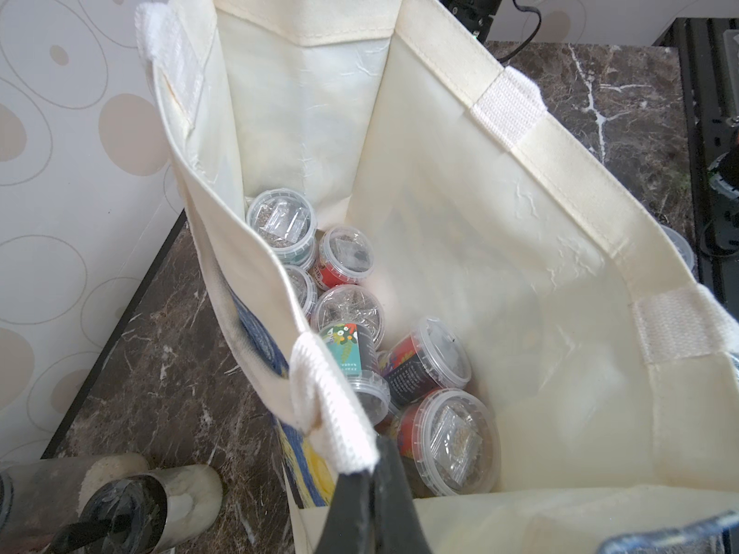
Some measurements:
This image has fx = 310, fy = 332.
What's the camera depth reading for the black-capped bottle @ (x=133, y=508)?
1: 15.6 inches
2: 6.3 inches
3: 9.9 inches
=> 3: 9.9 inches
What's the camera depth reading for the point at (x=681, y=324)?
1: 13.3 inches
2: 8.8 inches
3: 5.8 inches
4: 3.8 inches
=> 3: 5.8 inches
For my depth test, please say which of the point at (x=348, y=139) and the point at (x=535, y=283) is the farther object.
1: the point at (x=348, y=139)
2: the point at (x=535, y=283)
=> 1: the point at (x=348, y=139)
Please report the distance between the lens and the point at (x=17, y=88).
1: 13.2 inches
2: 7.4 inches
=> 1: 13.2 inches
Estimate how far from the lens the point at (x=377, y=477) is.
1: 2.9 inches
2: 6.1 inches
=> 1: 2.9 inches
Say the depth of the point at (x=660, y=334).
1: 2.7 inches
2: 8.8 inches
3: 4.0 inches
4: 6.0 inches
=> 4: 6.0 inches
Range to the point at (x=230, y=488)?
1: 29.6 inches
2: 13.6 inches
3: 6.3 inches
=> 2: 13.6 inches
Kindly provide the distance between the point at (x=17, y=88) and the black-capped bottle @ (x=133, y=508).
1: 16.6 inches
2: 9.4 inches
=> 1: 16.6 inches
